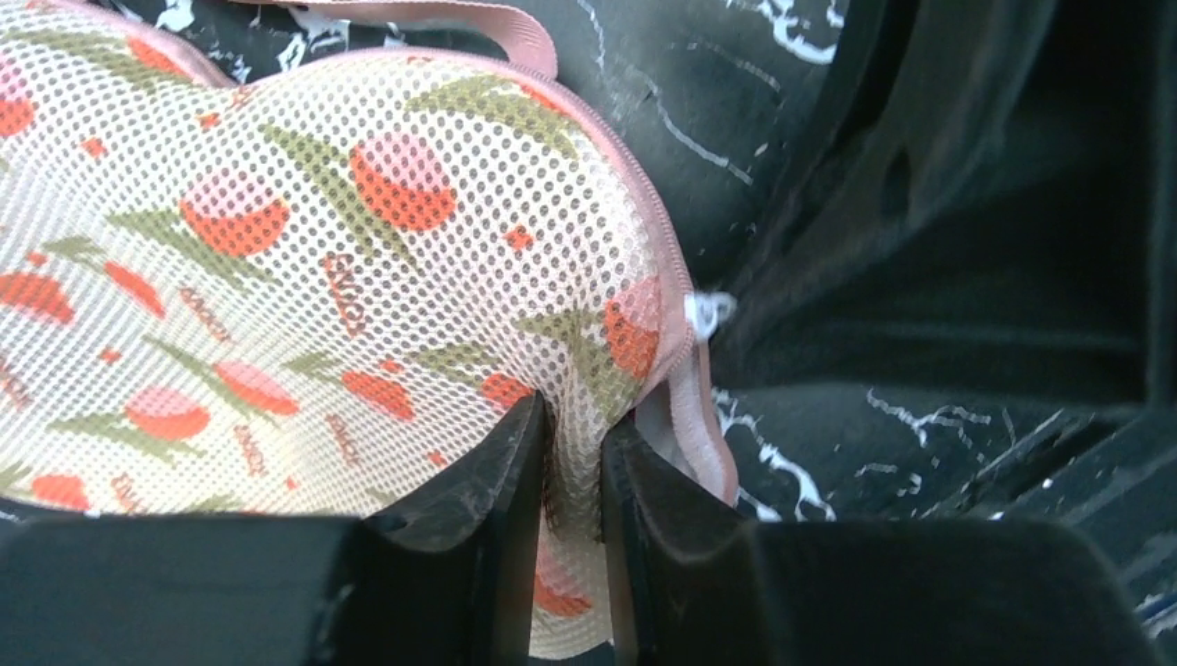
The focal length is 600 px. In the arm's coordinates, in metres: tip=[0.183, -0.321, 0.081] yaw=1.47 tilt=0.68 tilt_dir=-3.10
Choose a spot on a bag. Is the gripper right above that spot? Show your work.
Bag: pixel (332, 253)
Going straight down, the gripper lands at: (569, 414)
Error right in the picture: about -0.058 m
Error up in the picture: about 0.039 m
Picture right, in the arm's axes = (cos(yaw), sin(yaw)) = (cos(1.47), sin(1.47)) = (0.101, 0.995)
Picture up, in the arm's axes = (-sin(yaw), cos(yaw)) = (-0.995, 0.101)
Move = error right * picture right + error up * picture up = -0.058 * (0.101, 0.995) + 0.039 * (-0.995, 0.101) = (-0.045, -0.054) m
New position = tip + move = (0.183, -0.321) + (-0.045, -0.054) = (0.138, -0.375) m
Length of the move = sqrt((-0.045)^2 + (-0.054)^2) = 0.070 m
Lined up (within 0.02 m)? 0.070 >= 0.02, so no
